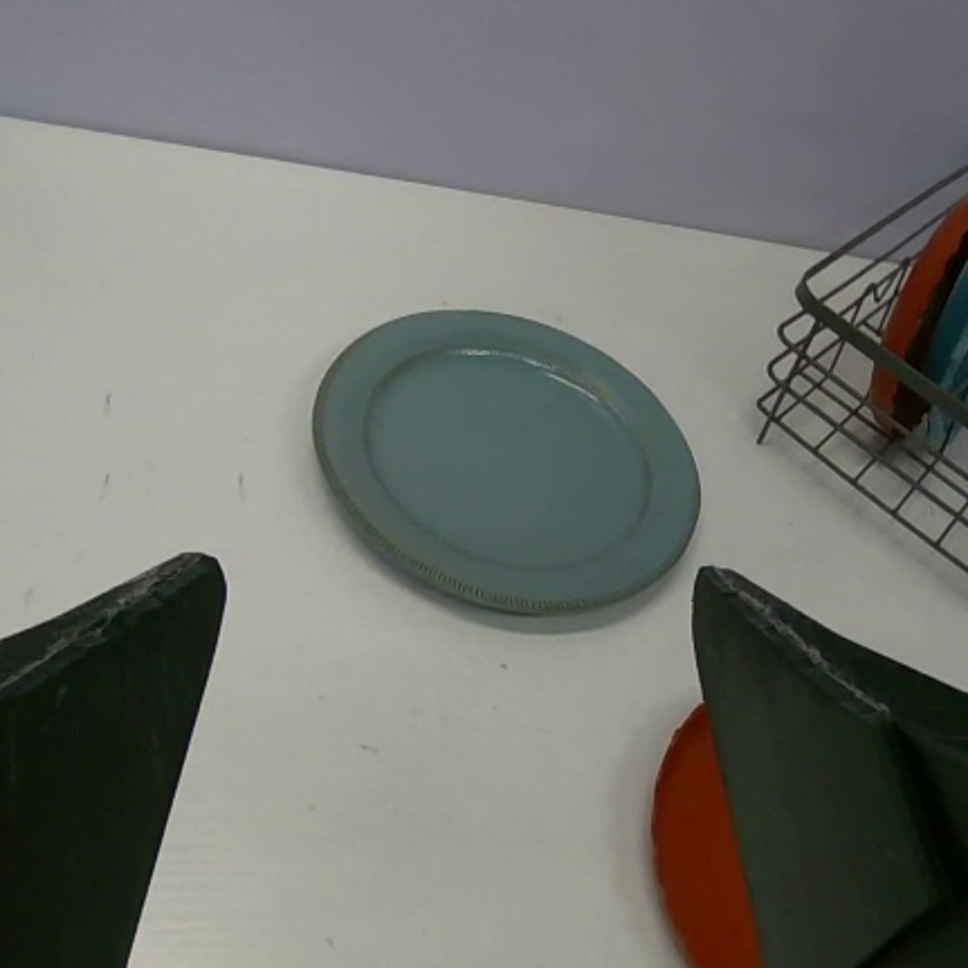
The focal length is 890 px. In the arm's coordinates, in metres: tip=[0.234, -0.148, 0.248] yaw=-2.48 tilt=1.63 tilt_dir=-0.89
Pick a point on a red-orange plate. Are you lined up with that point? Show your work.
Red-orange plate: pixel (695, 836)
Going straight down, the gripper lands at: (283, 961)
Gap right in the picture ≈ 0.166 m
Gap up in the picture ≈ 0.061 m
Picture right, in the arm's axes = (cos(yaw), sin(yaw)) = (cos(-2.48), sin(-2.48)) = (-0.789, -0.614)
Picture up, in the arm's axes = (-sin(yaw), cos(yaw)) = (0.614, -0.789)
Move = gap right × picture right + gap up × picture up = 0.166 × (-0.789, -0.614) + 0.061 × (0.614, -0.789) = (-0.094, -0.150) m
Goal = tip + move = (0.234, -0.148) + (-0.094, -0.150) = (0.140, -0.298) m
Length of the move = √((-0.094)² + (-0.150)²) = 0.177 m
Lined up (within 0.02 m)? 0.177 ≥ 0.02, so no
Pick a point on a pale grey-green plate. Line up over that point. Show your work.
Pale grey-green plate: pixel (515, 470)
Going straight down, the gripper lands at: (283, 961)
Gap right in the picture ≈ 0.084 m
Gap up in the picture ≈ 0.253 m
Picture right, in the arm's axes = (cos(yaw), sin(yaw)) = (cos(-2.48), sin(-2.48)) = (-0.789, -0.614)
Picture up, in the arm's axes = (-sin(yaw), cos(yaw)) = (0.614, -0.789)
Move = gap right × picture right + gap up × picture up = 0.084 × (-0.789, -0.614) + 0.253 × (0.614, -0.789) = (0.089, -0.251) m
Goal = tip + move = (0.234, -0.148) + (0.089, -0.251) = (0.323, -0.399) m
Length of the move = √(0.089² + (-0.251)²) = 0.266 m
Lined up before moving (within 0.02 m)? 0.266 ≥ 0.02, so no
